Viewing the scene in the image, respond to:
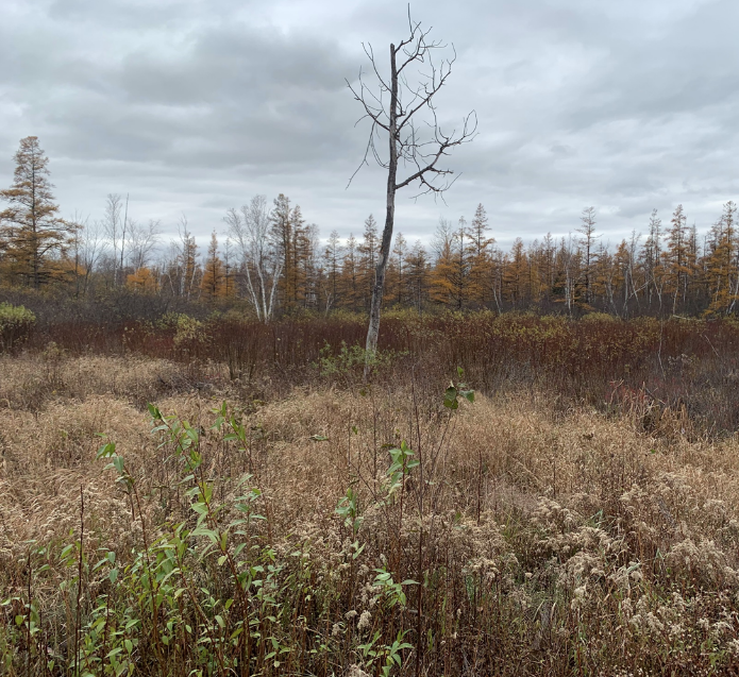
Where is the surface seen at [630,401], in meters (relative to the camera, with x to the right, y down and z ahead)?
(3.67, 0.88, 6.09)

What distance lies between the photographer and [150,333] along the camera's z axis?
1336cm

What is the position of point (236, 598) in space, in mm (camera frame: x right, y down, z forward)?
(-616, 1206, 2002)

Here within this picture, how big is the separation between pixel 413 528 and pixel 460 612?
484 millimetres

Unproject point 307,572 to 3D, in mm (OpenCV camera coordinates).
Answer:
(-286, 1084, 2004)

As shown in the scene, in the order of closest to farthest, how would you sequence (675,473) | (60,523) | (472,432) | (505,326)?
1. (60,523)
2. (675,473)
3. (472,432)
4. (505,326)

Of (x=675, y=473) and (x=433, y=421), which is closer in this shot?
(x=675, y=473)

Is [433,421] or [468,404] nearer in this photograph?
[433,421]

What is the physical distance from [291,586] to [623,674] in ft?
4.66

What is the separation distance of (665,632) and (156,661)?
2.12 metres

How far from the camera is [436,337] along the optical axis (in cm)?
1067

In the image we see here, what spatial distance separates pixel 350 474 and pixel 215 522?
1416mm

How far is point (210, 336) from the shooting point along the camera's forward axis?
471 inches

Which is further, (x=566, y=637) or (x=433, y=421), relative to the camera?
(x=433, y=421)

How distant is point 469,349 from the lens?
902 centimetres

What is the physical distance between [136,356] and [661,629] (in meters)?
11.0

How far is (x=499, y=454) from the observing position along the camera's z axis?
4.40 meters

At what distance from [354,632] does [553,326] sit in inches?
480

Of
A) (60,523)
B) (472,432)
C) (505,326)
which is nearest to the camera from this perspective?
(60,523)

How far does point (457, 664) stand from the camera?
5.97 ft

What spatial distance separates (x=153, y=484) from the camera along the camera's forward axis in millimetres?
3189

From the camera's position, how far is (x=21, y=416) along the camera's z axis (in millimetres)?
5391

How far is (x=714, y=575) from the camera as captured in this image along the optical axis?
2.20 m
